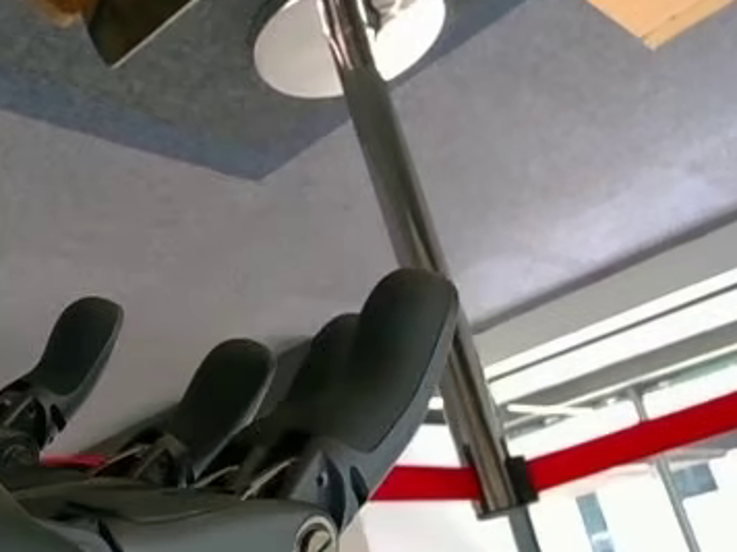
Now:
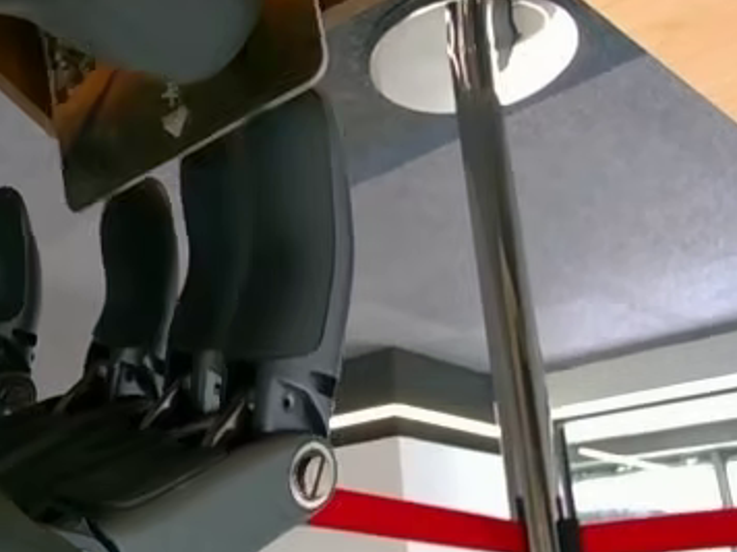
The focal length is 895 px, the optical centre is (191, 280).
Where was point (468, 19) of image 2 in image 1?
[339, 2]
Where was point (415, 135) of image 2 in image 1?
[307, 122]
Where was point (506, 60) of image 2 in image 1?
[378, 40]
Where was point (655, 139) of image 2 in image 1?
[529, 94]
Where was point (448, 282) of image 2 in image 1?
[360, 263]
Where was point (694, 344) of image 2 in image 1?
[595, 286]
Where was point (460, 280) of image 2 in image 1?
[371, 259]
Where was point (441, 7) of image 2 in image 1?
out of view
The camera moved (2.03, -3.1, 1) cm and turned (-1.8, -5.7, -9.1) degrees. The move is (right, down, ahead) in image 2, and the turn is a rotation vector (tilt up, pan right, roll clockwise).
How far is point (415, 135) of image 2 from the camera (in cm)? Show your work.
Same point in image 1: (307, 122)
Lens distortion: small
With the camera's turn undone = (307, 122) rotated by (1.8, 5.7, 9.1) degrees = (426, 118)
Parallax in y = 118 - 135 = -17 px
Pixels from centre = 118 - 280 = -162 px
Depth = (focal length * move down - pixels from centre * move ahead) / parallax = (895 * (-3.1) - (-162) * 1) / (-17) = (-2774.5 - (-162)) / (-17) = -2612.5 / (-17) = 153.7 cm
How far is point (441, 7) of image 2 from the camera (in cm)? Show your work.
Same point in image 1: out of view, so can't triangulate
Depth by eye ~ 121.4 cm
